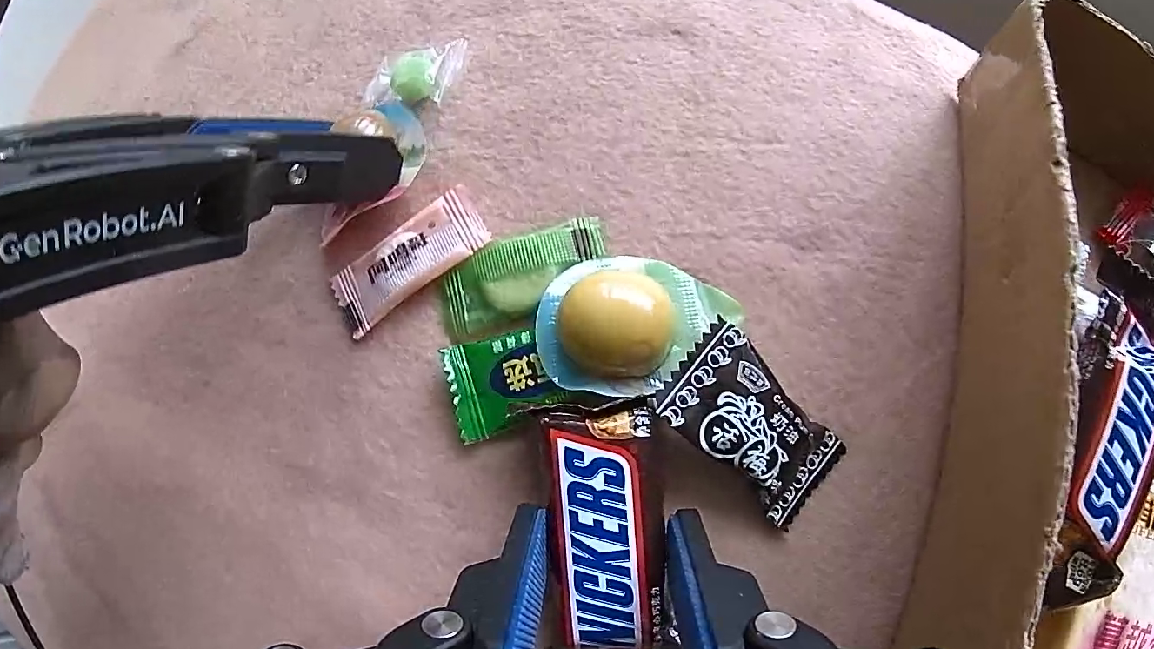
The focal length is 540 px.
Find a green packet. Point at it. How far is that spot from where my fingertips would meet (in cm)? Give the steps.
Where the fingertips would meet: at (603, 534), depth ≈ 12.9 cm
Green packet: at (493, 291), depth ≈ 13.8 cm
Ahead = object depth − fingertip depth = 13.8 − 12.9 = 0.9 cm
Right of the fingertips ≈ -2.9 cm
Down from the fingertips ≈ -6.2 cm
Distance = √(ahead² + right² + down²) = √(0.9² + (-2.9)² + (-6.2)²) = 6.9 cm
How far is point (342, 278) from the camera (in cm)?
14.5
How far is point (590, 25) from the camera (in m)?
0.150
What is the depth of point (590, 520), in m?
0.113
